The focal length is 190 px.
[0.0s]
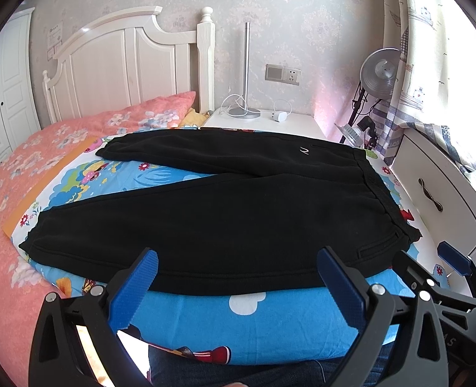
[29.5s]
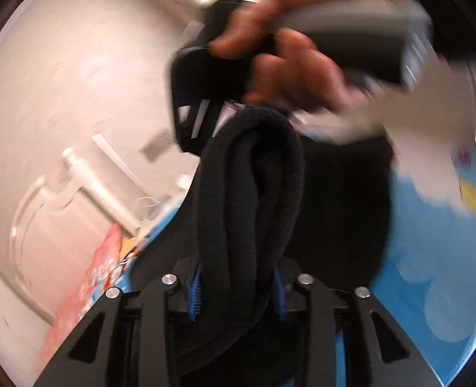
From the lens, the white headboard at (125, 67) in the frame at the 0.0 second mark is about 80.9 centimetres away.
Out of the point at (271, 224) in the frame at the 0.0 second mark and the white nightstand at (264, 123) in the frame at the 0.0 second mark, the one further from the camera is the white nightstand at (264, 123) in the frame at the 0.0 second mark.
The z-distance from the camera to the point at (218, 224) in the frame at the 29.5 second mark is 7.9 centimetres.
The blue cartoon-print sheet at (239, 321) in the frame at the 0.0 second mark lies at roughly 20.6 centimetres from the camera.
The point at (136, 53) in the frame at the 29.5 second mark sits 66.7 centimetres from the camera.
